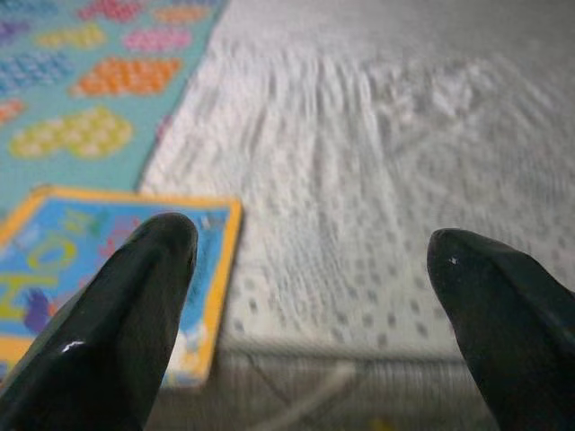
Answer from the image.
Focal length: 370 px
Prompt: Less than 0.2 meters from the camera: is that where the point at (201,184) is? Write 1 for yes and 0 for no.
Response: 0

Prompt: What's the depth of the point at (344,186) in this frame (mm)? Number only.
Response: 351

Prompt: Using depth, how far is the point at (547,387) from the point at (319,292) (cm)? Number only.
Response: 20.1

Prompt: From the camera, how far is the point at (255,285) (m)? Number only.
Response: 0.261

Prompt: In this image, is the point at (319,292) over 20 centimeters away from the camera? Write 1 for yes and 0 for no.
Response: 1

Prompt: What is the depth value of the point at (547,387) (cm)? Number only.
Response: 6.0

